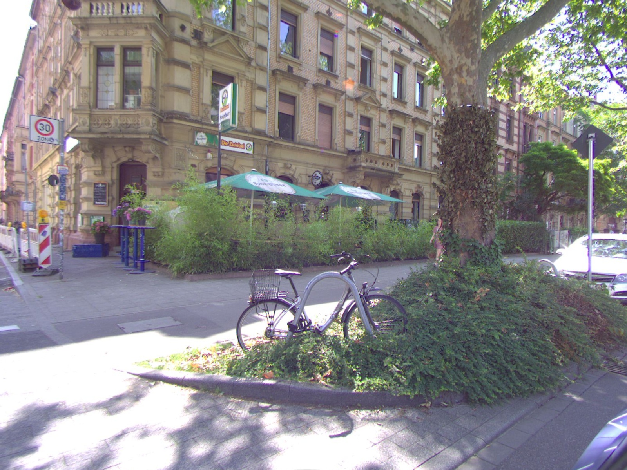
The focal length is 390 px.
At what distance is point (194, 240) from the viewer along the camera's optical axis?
9551 mm

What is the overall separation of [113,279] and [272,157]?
1007 centimetres

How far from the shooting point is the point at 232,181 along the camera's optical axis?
1152cm

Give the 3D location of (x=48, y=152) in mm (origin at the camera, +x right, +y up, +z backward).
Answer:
(-15228, 4587, -22104)

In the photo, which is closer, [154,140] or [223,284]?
[223,284]

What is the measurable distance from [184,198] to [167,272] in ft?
6.62

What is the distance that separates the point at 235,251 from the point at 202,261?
40.0 inches

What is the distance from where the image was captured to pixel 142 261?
33.6 feet

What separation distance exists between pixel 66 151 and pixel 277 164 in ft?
33.8

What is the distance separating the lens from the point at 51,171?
22029 mm

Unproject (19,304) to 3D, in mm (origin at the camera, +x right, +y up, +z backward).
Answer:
(-4898, -1125, -6438)

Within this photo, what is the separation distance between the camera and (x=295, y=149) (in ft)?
61.0

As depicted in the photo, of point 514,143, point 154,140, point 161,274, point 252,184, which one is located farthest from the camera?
point 514,143

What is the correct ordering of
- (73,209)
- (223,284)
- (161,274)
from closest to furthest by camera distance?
1. (223,284)
2. (161,274)
3. (73,209)

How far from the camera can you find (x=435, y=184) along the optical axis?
6.07 meters

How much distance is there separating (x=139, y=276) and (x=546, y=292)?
28.1ft

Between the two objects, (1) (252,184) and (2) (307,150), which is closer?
(1) (252,184)

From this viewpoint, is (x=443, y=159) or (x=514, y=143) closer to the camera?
(x=443, y=159)

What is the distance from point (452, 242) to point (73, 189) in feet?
55.6

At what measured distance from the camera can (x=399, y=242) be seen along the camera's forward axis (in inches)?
567

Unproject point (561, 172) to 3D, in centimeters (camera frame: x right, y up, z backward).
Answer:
(1528, 374, -2412)

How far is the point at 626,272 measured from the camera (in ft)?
25.8

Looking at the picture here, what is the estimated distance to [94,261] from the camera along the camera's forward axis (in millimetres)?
12717
